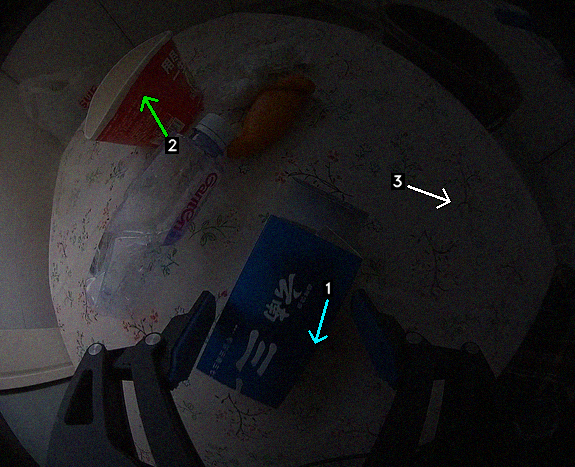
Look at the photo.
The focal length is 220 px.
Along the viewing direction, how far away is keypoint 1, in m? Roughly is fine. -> 0.11 meters from the camera.
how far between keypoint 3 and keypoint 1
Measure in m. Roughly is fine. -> Roughly 0.16 meters in a straight line.
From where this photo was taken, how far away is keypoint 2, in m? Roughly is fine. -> The depth is 0.13 meters.
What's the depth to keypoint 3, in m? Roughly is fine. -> The camera is 0.15 meters from keypoint 3.
